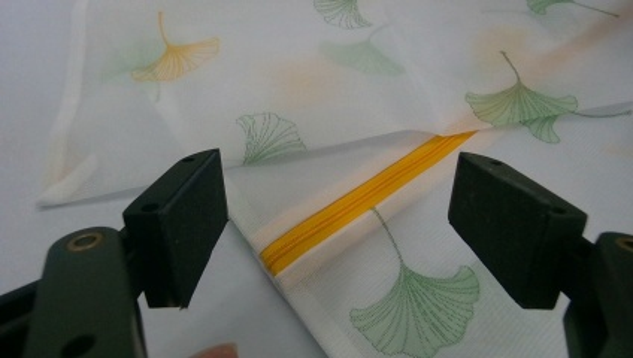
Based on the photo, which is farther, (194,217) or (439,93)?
(439,93)

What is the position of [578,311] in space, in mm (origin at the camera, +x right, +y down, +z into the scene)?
(56, 28, 68)

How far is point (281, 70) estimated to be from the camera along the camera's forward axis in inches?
7.74

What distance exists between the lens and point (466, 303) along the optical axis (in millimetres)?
126

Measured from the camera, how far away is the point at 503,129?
0.171m

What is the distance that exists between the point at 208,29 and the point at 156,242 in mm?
193

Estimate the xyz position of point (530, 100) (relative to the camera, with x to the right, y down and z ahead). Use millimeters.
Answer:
(120, -44, 180)

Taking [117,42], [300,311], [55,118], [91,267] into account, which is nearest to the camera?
[91,267]

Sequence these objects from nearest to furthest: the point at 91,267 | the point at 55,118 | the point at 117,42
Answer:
1. the point at 91,267
2. the point at 55,118
3. the point at 117,42

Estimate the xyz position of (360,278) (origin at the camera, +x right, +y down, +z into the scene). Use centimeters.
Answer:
(1.8, 4.0, 13.1)

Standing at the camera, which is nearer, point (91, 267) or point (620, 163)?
point (91, 267)

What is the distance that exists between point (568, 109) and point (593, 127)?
0.015 meters

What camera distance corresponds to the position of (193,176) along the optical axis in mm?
86

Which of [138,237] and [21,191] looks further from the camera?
[21,191]

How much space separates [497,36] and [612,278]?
7.67 inches

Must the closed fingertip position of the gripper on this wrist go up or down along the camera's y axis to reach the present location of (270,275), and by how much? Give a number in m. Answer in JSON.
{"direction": "down", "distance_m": 0.044}

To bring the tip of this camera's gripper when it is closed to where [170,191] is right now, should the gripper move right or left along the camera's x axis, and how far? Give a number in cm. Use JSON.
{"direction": "left", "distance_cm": 4.0}

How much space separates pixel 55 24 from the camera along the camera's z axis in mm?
226

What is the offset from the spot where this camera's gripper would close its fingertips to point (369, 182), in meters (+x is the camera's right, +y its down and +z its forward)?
(0.020, 0.006, 0.047)

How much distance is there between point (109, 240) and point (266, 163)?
0.096m

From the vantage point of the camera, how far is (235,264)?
136 mm

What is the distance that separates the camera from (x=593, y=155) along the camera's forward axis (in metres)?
0.163

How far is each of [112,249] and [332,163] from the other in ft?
0.358

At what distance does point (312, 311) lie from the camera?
0.125m

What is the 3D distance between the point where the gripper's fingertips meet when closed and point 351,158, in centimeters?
5.7

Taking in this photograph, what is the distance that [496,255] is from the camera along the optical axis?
8.8 centimetres

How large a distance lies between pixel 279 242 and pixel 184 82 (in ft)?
0.393
